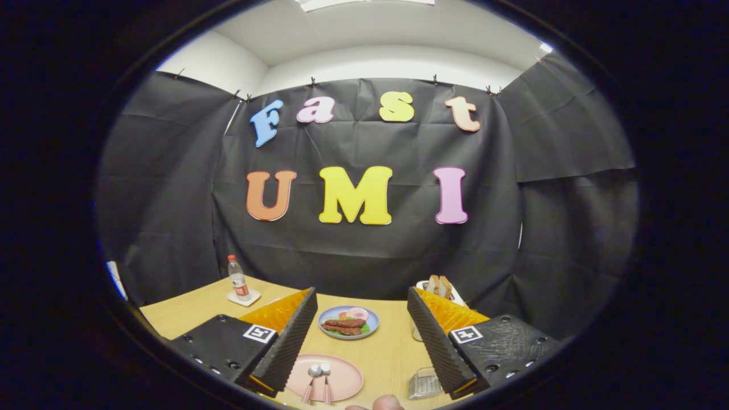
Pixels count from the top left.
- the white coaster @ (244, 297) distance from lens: 50 centimeters
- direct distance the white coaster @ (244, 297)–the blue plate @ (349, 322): 42 centimeters
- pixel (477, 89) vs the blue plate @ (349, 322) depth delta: 29 centimeters
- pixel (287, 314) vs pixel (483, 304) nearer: Pixel (287, 314)
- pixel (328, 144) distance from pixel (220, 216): 81 centimeters
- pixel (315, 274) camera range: 82 centimeters
